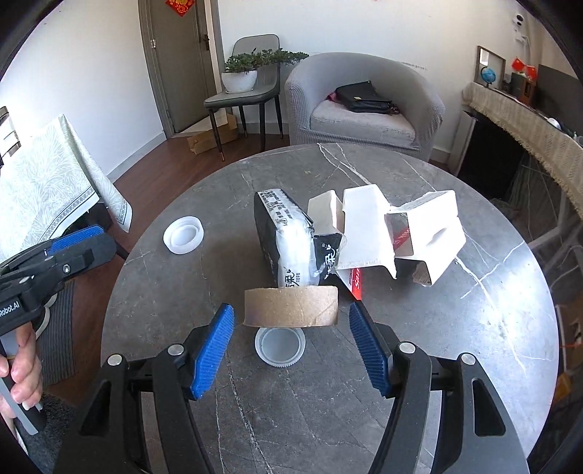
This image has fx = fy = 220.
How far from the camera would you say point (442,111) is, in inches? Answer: 25.0in
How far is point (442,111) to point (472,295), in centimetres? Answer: 90.1cm
